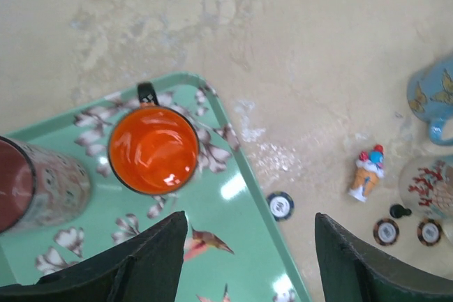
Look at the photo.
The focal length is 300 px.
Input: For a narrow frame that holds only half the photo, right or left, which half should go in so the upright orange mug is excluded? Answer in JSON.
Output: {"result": "right"}
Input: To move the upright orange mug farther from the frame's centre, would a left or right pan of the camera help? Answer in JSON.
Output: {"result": "right"}
